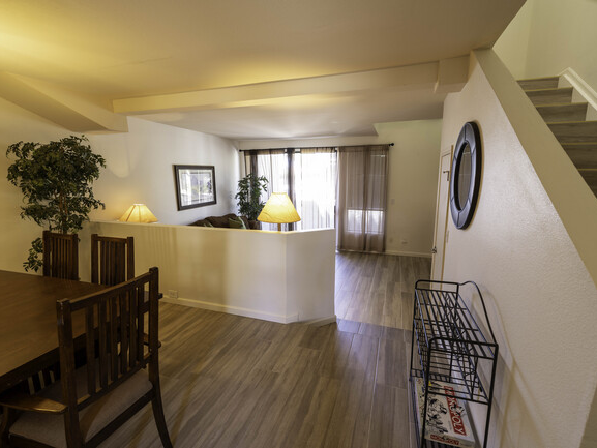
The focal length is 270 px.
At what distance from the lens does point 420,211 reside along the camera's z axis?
5306 mm

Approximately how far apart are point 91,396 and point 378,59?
2.58 m

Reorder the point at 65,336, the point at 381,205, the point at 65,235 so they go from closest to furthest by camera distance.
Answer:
the point at 65,336
the point at 65,235
the point at 381,205

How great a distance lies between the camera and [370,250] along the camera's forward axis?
575 centimetres

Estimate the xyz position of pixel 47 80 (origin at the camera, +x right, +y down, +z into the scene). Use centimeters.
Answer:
(-225, -129, 252)

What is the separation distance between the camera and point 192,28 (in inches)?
63.6

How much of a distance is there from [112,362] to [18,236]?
8.63 ft

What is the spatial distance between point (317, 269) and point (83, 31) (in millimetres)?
2514

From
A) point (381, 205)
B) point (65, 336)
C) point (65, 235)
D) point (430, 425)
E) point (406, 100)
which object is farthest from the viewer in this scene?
point (381, 205)

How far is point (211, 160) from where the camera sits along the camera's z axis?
5715 mm

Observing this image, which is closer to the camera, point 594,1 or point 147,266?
point 594,1

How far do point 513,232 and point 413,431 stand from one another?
1.33 metres

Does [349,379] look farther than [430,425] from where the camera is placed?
Yes

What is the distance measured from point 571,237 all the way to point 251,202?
18.9ft

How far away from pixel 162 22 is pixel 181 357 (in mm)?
2401

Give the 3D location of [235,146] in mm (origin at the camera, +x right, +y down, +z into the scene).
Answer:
(-1490, -1854, 6531)

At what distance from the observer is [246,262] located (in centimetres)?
289

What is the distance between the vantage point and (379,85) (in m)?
2.19

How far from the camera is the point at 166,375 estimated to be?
213 centimetres

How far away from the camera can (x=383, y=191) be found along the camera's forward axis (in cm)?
547

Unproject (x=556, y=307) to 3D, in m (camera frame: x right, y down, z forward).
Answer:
(0.78, 0.25, 0.79)

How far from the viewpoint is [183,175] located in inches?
194

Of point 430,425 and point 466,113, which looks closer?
point 430,425
